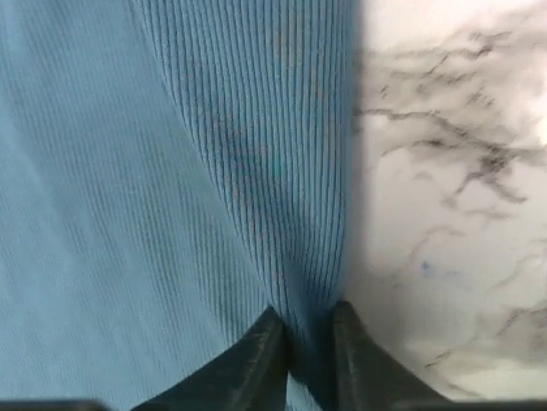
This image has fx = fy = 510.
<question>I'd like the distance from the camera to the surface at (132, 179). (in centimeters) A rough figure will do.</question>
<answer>15</answer>
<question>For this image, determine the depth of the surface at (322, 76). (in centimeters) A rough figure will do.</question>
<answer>12</answer>
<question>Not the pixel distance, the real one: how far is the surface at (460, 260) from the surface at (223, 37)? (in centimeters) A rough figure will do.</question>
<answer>8</answer>
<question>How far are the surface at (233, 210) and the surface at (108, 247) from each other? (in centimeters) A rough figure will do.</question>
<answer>5</answer>
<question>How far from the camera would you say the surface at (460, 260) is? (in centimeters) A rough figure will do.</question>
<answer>13</answer>
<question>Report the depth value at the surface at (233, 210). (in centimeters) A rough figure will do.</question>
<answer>14</answer>
